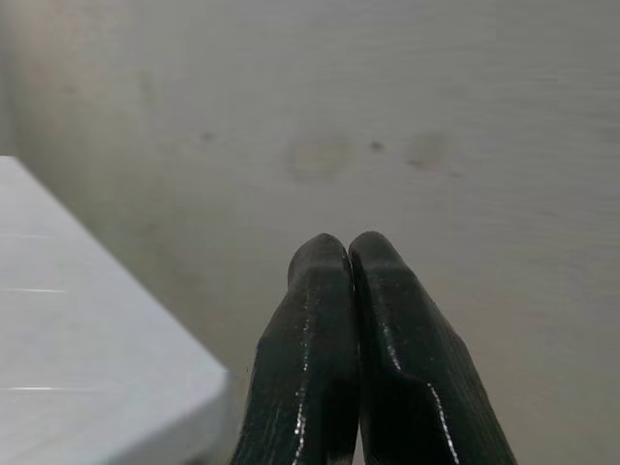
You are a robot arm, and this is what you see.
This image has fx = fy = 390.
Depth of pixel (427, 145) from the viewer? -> 245mm.
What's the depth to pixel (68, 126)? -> 910mm.
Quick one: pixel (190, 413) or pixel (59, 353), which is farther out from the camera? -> Pixel (59, 353).
